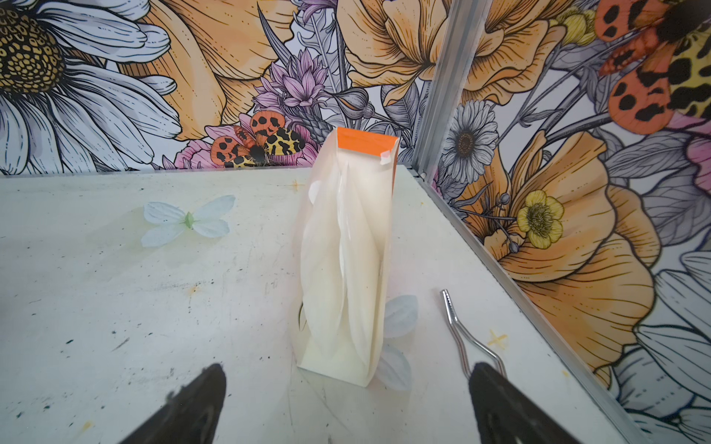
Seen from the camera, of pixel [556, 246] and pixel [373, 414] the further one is pixel [556, 246].
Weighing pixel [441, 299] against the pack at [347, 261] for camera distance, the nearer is the pack at [347, 261].
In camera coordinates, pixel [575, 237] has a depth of 0.267 m.
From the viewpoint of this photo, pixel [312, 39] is 0.350 m away.
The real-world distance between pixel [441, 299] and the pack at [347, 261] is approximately 0.137 m.
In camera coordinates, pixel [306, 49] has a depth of 0.356 m.
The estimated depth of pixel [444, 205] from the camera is 0.387 m.
